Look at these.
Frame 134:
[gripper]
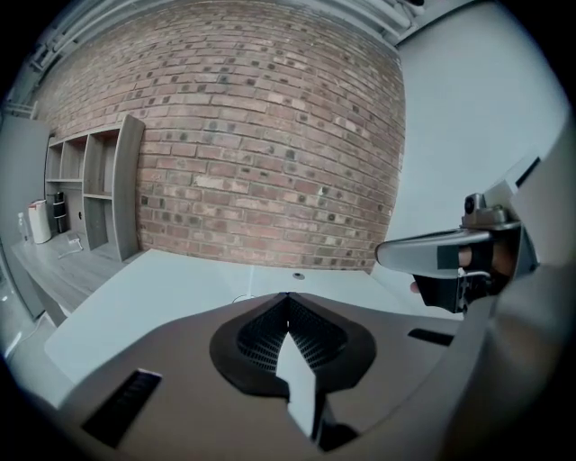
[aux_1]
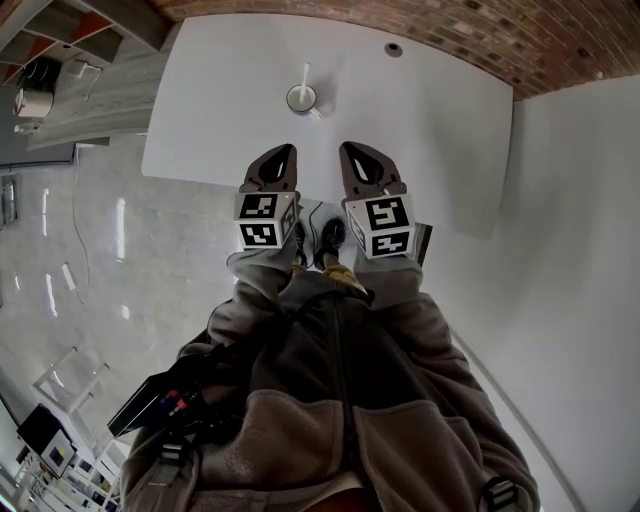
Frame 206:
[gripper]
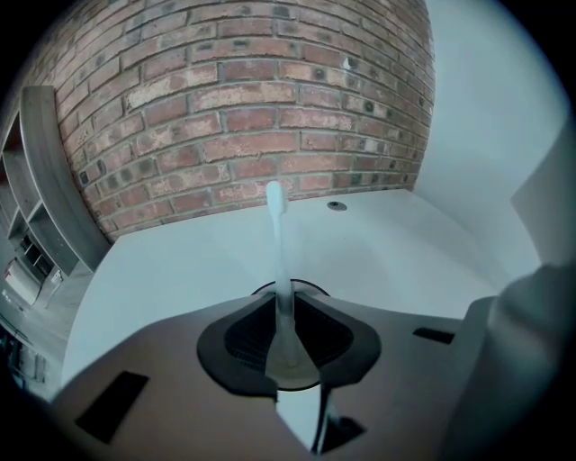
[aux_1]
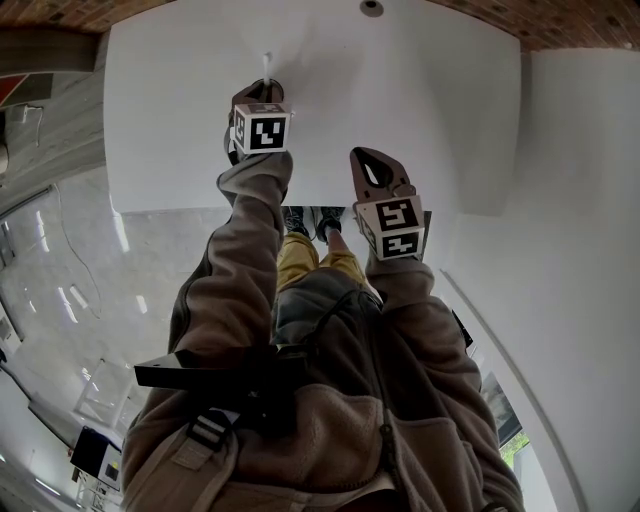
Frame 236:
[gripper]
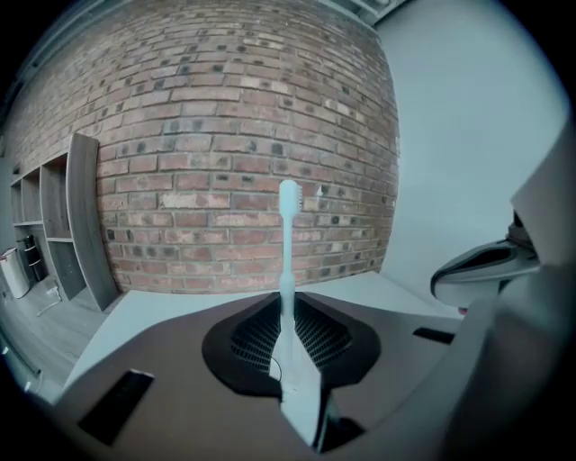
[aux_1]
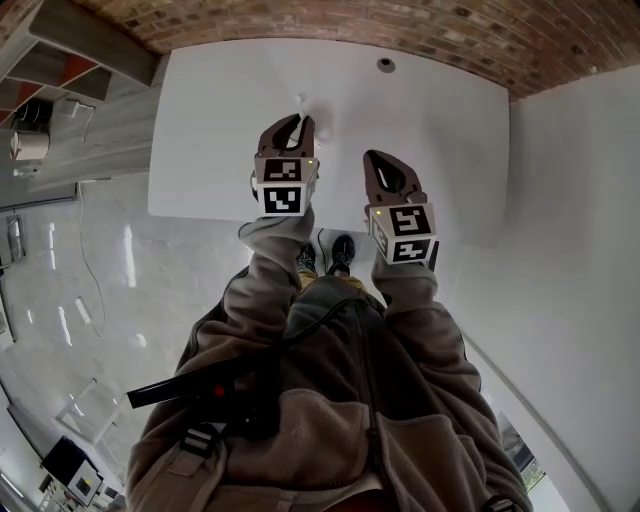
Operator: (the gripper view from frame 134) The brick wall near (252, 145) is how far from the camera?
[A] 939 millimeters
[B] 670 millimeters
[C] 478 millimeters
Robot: C
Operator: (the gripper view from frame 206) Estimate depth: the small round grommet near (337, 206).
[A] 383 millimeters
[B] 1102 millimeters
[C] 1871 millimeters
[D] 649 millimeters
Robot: A
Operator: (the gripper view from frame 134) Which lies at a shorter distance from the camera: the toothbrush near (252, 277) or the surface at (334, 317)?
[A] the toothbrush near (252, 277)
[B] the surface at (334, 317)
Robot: B
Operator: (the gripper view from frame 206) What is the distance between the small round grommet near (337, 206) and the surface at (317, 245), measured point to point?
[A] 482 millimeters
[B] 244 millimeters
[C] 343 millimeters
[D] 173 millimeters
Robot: D
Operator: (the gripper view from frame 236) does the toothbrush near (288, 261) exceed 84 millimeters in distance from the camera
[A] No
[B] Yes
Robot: B
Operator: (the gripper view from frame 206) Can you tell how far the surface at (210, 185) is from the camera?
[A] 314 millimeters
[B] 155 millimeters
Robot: A
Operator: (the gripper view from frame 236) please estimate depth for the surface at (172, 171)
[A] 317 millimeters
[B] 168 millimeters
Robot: A
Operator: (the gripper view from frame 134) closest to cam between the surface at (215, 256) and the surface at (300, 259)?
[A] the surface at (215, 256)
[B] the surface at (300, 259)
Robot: A
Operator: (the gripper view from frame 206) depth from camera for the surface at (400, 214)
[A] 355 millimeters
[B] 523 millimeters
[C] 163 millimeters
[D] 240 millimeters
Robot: A
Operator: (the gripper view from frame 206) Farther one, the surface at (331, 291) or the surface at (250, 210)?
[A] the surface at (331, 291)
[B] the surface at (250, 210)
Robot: B
